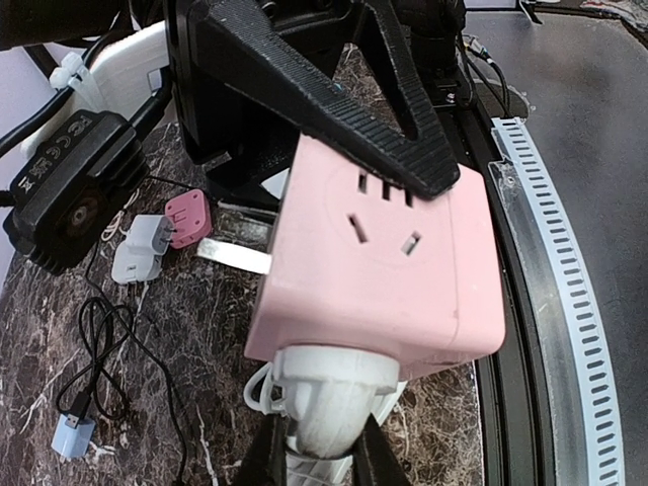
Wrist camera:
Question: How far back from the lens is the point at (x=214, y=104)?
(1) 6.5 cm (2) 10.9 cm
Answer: 2

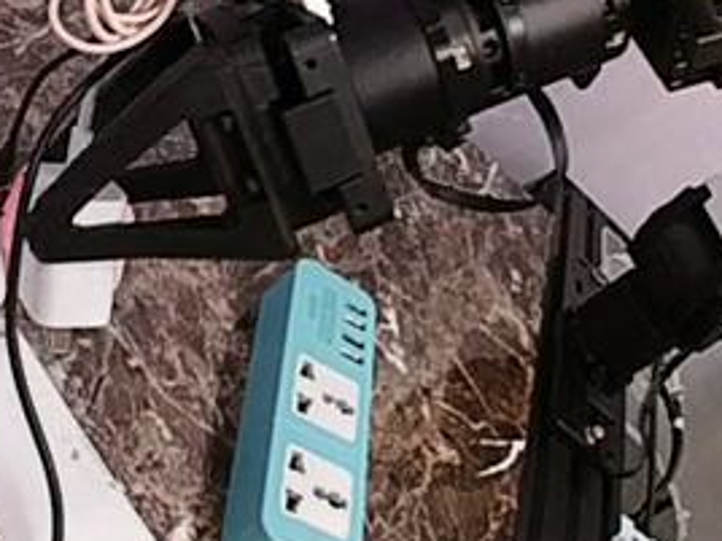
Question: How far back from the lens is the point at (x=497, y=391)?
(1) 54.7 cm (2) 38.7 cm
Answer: 1

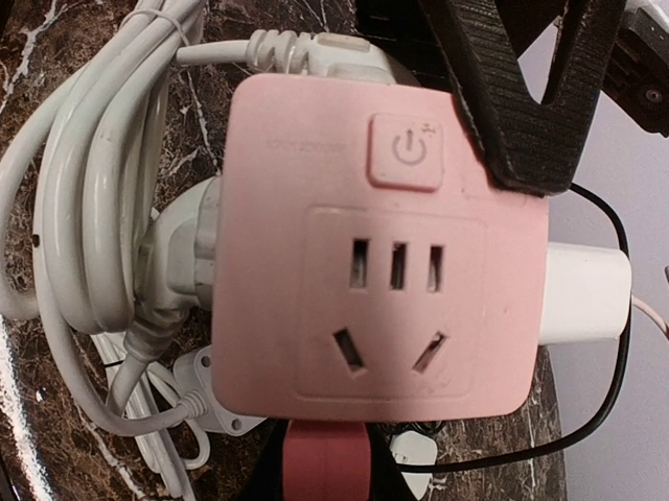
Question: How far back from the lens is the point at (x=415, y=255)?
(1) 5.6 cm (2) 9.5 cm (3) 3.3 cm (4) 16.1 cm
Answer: 1

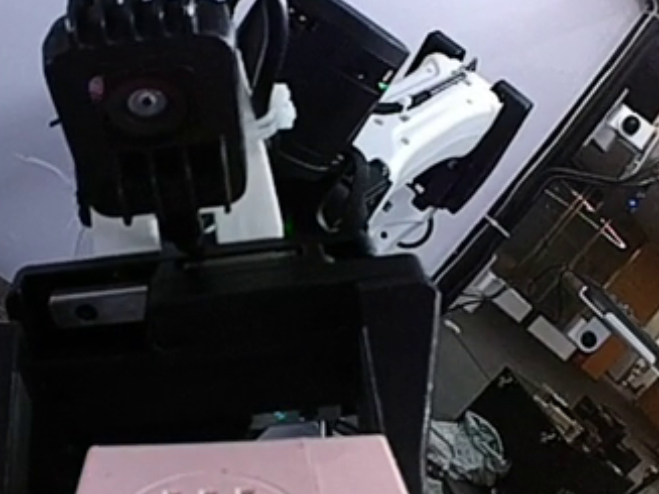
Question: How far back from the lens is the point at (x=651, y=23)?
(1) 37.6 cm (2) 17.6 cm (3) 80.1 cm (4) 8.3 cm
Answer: 3

